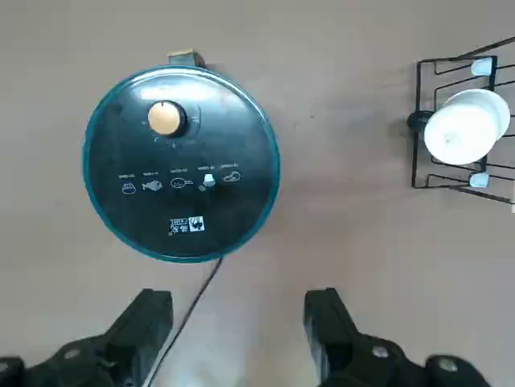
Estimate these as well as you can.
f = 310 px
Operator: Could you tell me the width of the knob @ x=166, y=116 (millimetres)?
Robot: 35
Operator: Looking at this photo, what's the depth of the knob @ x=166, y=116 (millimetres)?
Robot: 298
